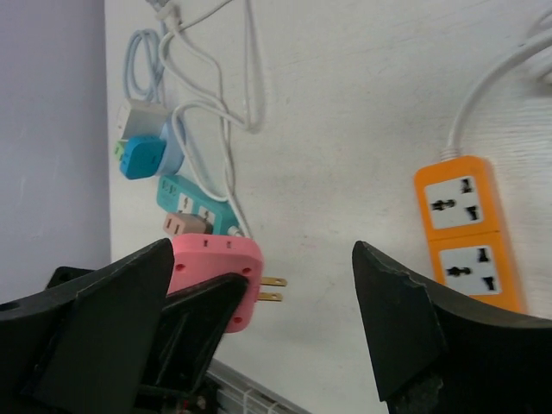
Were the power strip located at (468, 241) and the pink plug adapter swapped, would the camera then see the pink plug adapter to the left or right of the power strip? Right.
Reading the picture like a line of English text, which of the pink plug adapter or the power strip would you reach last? The power strip.
